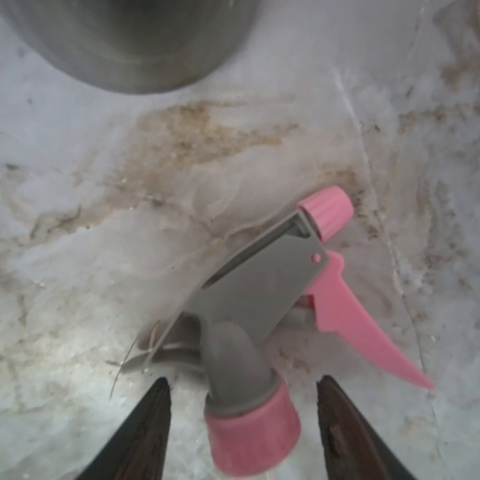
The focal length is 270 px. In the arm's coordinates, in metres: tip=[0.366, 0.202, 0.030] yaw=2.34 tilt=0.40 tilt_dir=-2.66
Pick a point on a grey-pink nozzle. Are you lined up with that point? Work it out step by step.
Grey-pink nozzle: pixel (329, 209)
Spot straight below the gripper: (246, 391)
Error right in the image: about 0.029 m
Error up in the image: about 0.061 m
Image right, in the arm's axes = (cos(yaw), sin(yaw)) = (cos(2.34), sin(2.34)) = (-0.696, 0.718)
Image up, in the arm's axes = (-sin(yaw), cos(yaw)) = (-0.718, -0.696)
Move = error right * image right + error up * image up = 0.029 * (-0.696, 0.718) + 0.061 * (-0.718, -0.696) = (-0.064, -0.022) m
New position = tip + move = (0.366, 0.202) + (-0.064, -0.022) = (0.302, 0.180) m
Length of the move = sqrt((-0.064)^2 + (-0.022)^2) = 0.068 m
Lined up (within 0.02 m)? 0.068 >= 0.02, so no
